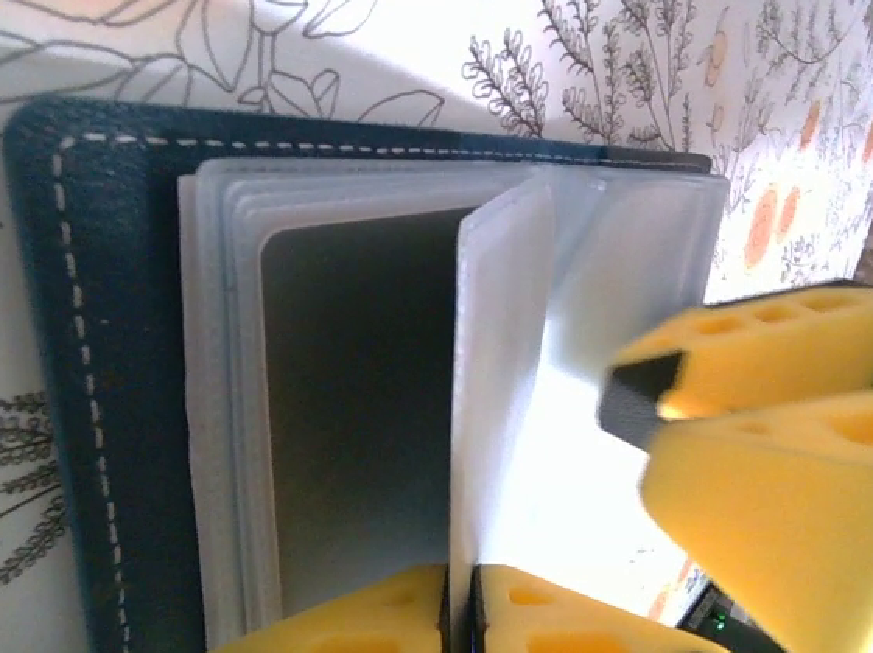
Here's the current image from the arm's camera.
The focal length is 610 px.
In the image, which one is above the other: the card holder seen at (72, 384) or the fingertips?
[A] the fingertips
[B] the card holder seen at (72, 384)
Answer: B
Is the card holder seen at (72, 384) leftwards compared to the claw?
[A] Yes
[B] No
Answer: A
